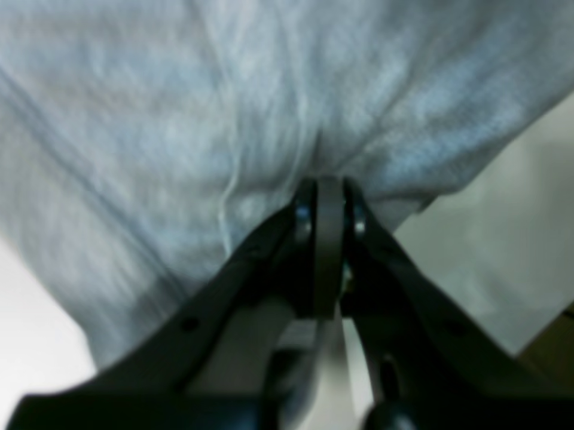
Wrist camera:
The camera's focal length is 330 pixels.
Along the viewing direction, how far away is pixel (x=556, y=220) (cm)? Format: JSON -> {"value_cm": 13.6}
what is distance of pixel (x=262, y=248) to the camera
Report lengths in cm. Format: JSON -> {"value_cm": 8.9}
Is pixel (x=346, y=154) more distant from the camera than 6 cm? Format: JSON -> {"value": true}
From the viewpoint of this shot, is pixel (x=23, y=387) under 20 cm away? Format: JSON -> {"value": true}
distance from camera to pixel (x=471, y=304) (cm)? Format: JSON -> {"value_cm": 14.3}
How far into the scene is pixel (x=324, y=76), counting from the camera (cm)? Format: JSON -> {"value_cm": 13.1}
